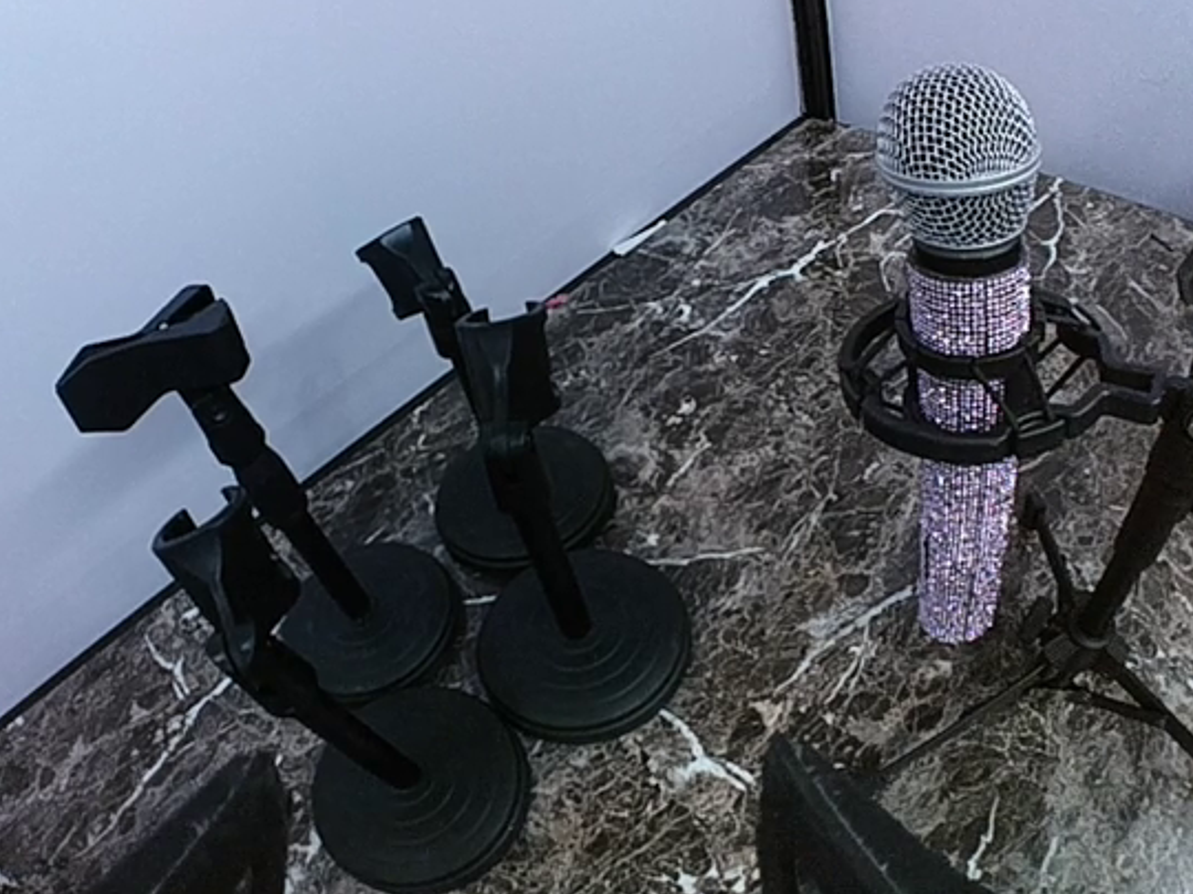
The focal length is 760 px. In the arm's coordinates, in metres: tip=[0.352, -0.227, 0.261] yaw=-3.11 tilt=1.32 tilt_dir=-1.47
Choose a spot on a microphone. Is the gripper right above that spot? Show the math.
Microphone: pixel (957, 144)
Going straight down, the gripper lands: below the image
Gap right in the image: about 0.127 m
Gap up in the image: about 0.137 m
Image right, in the arm's axes = (cos(yaw), sin(yaw)) = (cos(-3.11), sin(-3.11)) = (-1.000, -0.032)
Image up, in the arm's axes = (-sin(yaw), cos(yaw)) = (0.032, -1.000)
Move = gap right * image right + gap up * image up = 0.127 * (-1.000, -0.032) + 0.137 * (0.032, -1.000) = (-0.123, -0.141) m
New position = tip + move = (0.352, -0.227) + (-0.123, -0.141) = (0.229, -0.368) m
Distance to move = sqrt((-0.123)^2 + (-0.141)^2) = 0.187 m
Lined up (within 0.02 m)? 0.187 >= 0.02, so no
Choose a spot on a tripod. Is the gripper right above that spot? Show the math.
Tripod: pixel (1077, 630)
Going straight down, the gripper lands: below the image
Gap right in the image: about 0.190 m
Gap up in the image: about 0.087 m
Image right, in the arm's axes = (cos(yaw), sin(yaw)) = (cos(-3.11), sin(-3.11)) = (-1.000, -0.032)
Image up, in the arm's axes = (-sin(yaw), cos(yaw)) = (0.032, -1.000)
Move = gap right * image right + gap up * image up = 0.190 * (-1.000, -0.032) + 0.087 * (0.032, -1.000) = (-0.187, -0.093) m
New position = tip + move = (0.352, -0.227) + (-0.187, -0.093) = (0.165, -0.320) m
Distance to move = sqrt((-0.187)^2 + (-0.093)^2) = 0.209 m
Lined up (within 0.02 m)? 0.209 >= 0.02, so no
